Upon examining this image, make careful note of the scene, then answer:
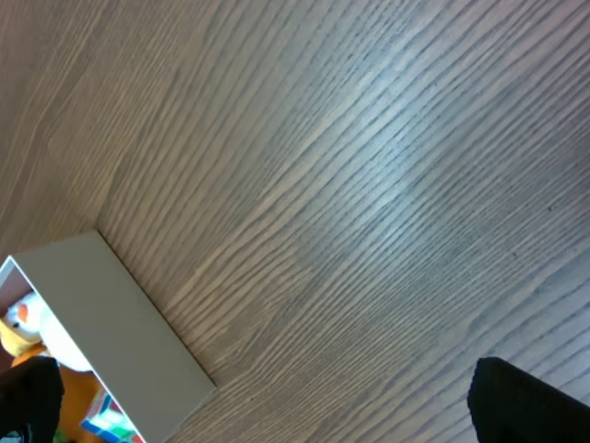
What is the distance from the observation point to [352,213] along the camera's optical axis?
12.18 inches

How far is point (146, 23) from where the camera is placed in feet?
1.107

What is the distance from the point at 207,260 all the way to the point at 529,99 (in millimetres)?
256

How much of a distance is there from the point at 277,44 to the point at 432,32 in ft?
0.336

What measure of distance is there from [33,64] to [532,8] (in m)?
0.407

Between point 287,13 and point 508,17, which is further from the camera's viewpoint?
point 287,13

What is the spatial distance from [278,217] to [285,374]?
0.134 m

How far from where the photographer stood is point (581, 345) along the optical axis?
27.5cm

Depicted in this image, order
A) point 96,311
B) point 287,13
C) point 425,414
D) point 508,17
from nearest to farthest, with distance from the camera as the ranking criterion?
point 508,17 < point 287,13 < point 425,414 < point 96,311

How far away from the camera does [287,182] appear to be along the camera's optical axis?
0.322 metres

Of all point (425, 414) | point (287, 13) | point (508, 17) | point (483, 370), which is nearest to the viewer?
point (483, 370)

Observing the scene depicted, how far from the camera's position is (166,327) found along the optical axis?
0.390m

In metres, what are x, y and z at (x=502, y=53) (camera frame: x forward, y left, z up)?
(0.257, -0.119, 0.096)

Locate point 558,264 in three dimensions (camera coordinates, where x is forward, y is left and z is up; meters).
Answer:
(0.270, -0.157, -0.026)

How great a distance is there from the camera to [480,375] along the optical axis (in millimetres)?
94

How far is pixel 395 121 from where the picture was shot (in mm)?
286

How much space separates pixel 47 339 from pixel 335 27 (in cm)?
35.2

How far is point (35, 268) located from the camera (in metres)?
0.330

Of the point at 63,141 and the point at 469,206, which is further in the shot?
the point at 63,141

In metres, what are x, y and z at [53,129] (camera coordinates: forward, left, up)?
(0.398, 0.234, 0.089)

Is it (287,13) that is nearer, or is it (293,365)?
(287,13)

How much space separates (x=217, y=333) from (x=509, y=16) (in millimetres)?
312

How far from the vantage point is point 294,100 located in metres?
0.307
